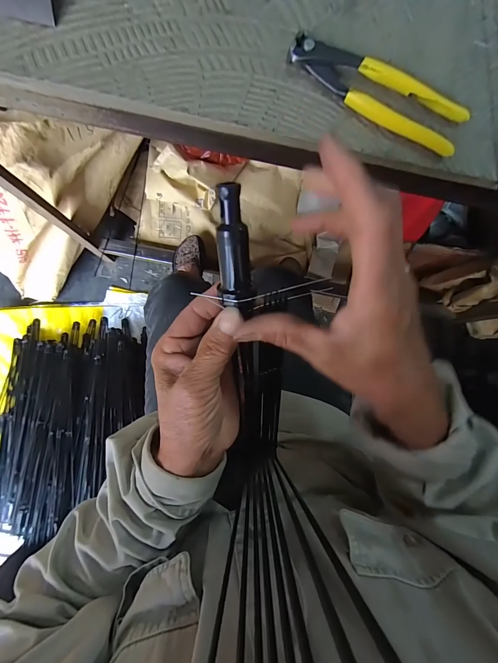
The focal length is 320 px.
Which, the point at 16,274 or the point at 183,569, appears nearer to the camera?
the point at 183,569

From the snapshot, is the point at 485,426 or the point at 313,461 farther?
the point at 313,461

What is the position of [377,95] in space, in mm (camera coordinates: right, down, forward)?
(116, -212, 289)

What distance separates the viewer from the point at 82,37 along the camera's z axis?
10.67 inches

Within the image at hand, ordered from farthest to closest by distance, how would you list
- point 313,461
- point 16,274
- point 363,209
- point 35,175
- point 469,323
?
point 469,323, point 16,274, point 35,175, point 313,461, point 363,209

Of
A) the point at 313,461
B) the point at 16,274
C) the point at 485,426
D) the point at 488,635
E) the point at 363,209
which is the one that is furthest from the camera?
the point at 16,274

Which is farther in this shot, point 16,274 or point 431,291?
point 431,291

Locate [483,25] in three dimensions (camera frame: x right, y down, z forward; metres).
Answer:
(0.224, -0.294, 0.308)

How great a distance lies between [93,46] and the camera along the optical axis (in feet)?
0.893

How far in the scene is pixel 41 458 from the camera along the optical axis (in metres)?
0.897

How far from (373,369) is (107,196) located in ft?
2.858

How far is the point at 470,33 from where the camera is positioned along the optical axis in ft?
1.000

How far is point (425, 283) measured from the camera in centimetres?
105.0

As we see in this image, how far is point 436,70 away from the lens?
295 millimetres

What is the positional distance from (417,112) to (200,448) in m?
0.341

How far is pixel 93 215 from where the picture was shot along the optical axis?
86.8 centimetres

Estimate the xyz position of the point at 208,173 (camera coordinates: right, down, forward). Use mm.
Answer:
(-108, -423, 860)

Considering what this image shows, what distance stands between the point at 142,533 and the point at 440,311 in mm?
1046

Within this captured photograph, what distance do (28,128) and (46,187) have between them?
0.445 ft

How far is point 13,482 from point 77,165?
898mm

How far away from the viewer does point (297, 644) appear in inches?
5.82

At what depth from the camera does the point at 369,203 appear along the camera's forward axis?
135 millimetres

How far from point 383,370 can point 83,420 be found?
967 millimetres
